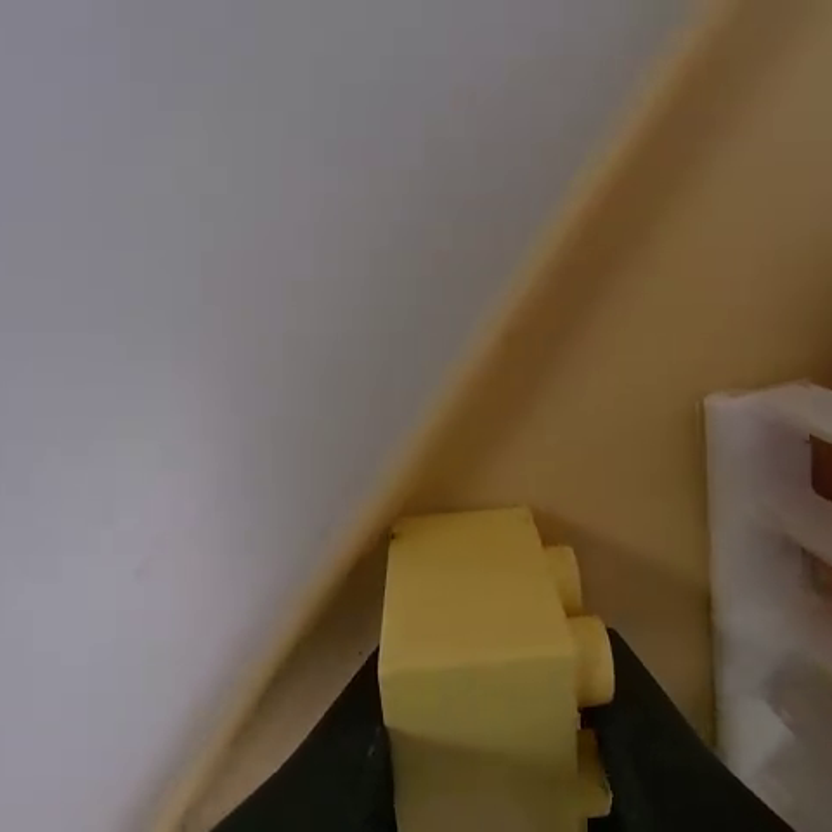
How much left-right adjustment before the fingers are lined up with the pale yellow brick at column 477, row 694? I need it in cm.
Left 0.2 cm.
